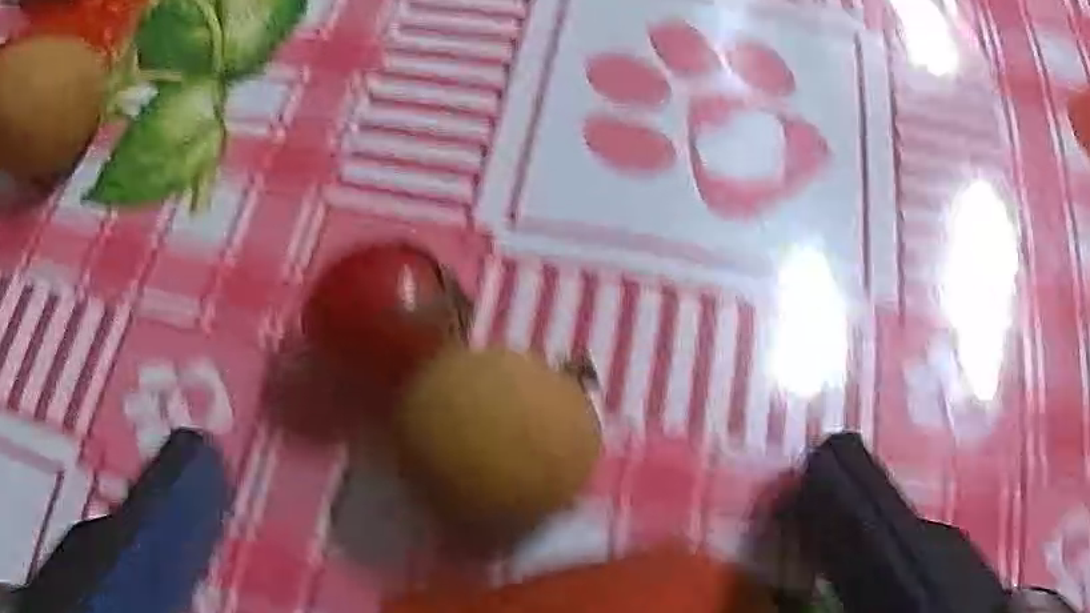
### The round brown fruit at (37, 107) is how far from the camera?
13.3 cm

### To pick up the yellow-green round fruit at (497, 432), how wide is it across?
2.6 cm

